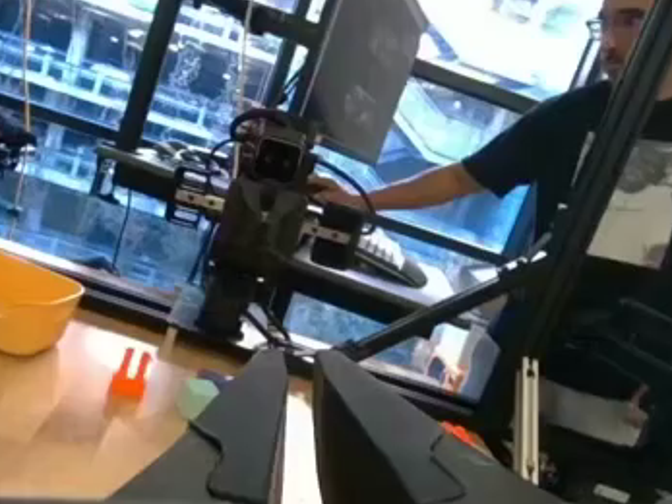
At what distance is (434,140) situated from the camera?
3.641 m

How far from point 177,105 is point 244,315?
2.772 meters

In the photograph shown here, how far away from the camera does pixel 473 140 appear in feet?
12.046

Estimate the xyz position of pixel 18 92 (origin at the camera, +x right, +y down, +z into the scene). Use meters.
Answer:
(-1.742, -0.884, 3.239)

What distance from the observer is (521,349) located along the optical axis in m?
0.802

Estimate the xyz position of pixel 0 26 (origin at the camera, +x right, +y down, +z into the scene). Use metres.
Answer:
(-1.814, -1.232, 3.187)

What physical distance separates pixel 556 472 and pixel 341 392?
0.849m

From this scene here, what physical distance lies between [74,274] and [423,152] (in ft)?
9.943

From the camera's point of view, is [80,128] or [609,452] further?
[80,128]

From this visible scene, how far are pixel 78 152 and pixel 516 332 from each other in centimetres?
307.6

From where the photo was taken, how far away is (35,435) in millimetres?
443

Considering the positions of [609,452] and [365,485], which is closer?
[365,485]

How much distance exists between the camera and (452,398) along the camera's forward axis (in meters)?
0.851

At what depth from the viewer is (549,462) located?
0.841 m

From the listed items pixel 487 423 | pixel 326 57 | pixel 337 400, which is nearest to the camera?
pixel 337 400

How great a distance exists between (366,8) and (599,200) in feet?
1.957

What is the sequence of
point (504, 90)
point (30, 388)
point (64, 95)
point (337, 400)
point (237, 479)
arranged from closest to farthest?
point (237, 479) → point (337, 400) → point (30, 388) → point (64, 95) → point (504, 90)

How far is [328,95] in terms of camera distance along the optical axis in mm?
1145

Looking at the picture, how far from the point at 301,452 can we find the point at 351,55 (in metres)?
0.801

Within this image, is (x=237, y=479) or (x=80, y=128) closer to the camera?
(x=237, y=479)

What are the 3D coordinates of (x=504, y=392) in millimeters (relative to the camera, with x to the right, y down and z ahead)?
(206, 175, 812)

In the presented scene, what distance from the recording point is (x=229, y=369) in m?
0.709

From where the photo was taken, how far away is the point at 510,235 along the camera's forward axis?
3788mm
